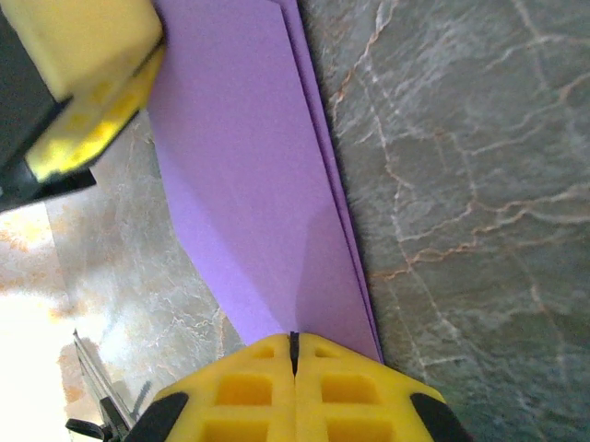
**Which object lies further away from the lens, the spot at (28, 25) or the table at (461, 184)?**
spot at (28, 25)

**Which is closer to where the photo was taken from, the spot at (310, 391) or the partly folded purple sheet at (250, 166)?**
spot at (310, 391)

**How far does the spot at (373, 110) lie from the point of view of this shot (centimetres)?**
6.4

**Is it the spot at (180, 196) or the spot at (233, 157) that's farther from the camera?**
spot at (180, 196)

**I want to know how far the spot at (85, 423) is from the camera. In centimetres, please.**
38.5

